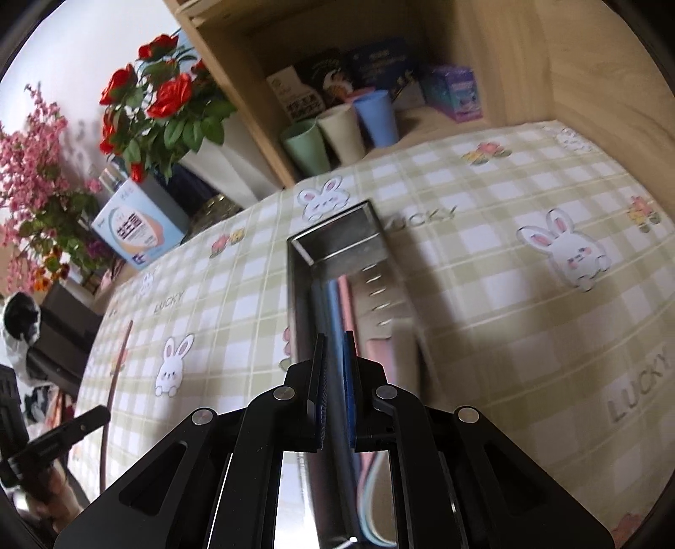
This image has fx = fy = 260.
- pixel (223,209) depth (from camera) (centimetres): 59.8
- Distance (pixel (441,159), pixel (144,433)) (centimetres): 56.1
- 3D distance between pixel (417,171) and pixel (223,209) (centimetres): 47.8
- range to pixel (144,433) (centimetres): 23.4
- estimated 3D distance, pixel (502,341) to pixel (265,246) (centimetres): 30.8
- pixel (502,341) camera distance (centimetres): 15.6
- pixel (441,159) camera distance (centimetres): 32.2
